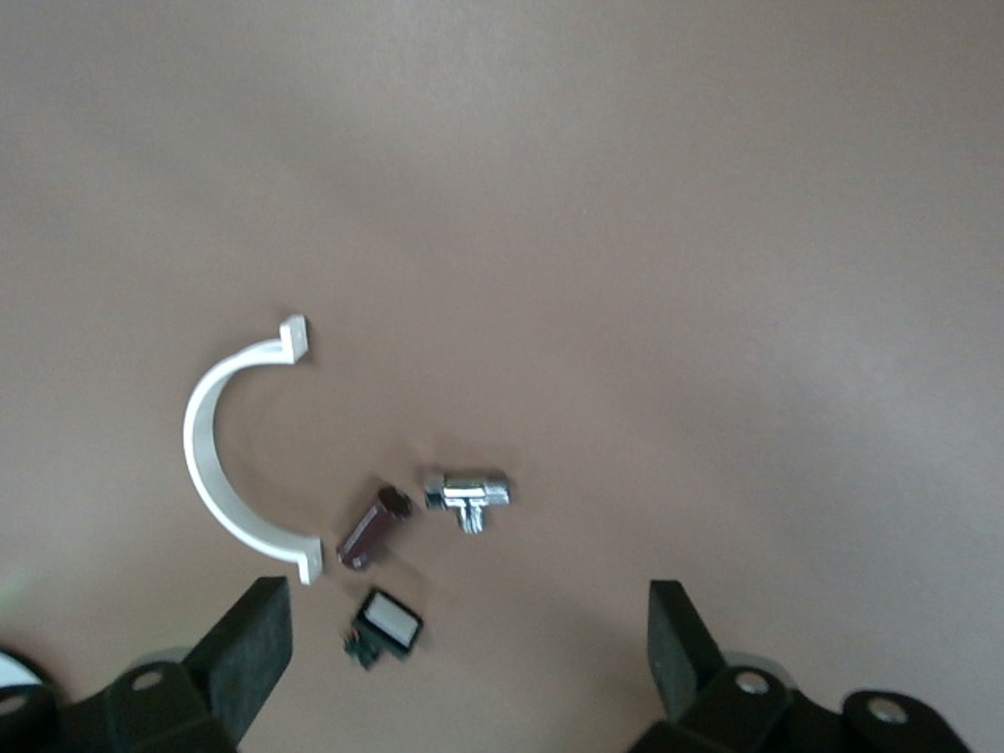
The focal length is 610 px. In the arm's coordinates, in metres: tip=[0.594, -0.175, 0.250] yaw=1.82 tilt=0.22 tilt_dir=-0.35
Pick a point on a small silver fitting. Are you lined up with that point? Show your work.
Small silver fitting: at (465, 494)
Spot straight below the gripper: (538, 374)
Error right in the picture: about -0.050 m
Error up in the picture: about -0.082 m
Picture right, in the arm's axes = (cos(yaw), sin(yaw)) = (cos(1.82), sin(1.82)) = (-0.247, 0.969)
Picture up, in the arm's axes = (-sin(yaw), cos(yaw)) = (-0.969, -0.247)
Move = error right * picture right + error up * picture up = -0.050 * (-0.247, 0.969) + (-0.082) * (-0.969, -0.247) = (0.092, -0.028) m
Goal = tip + move = (0.594, -0.175) + (0.092, -0.028) = (0.686, -0.203) m
Length of the move = sqrt(0.092^2 + (-0.028)^2) = 0.096 m
Lined up (within 0.02 m)? 0.096 >= 0.02, so no
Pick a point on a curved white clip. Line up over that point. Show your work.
Curved white clip: at (276, 542)
Spot straight below the gripper: (538, 374)
Error right in the picture: about -0.198 m
Error up in the picture: about -0.130 m
Picture right, in the arm's axes = (cos(yaw), sin(yaw)) = (cos(1.82), sin(1.82)) = (-0.247, 0.969)
Picture up, in the arm's axes = (-sin(yaw), cos(yaw)) = (-0.969, -0.247)
Move = error right * picture right + error up * picture up = -0.198 * (-0.247, 0.969) + (-0.130) * (-0.969, -0.247) = (0.175, -0.160) m
Goal = tip + move = (0.594, -0.175) + (0.175, -0.160) = (0.769, -0.335) m
Length of the move = sqrt(0.175^2 + (-0.160)^2) = 0.237 m
Lined up before the move (within 0.02 m)? 0.237 >= 0.02, so no
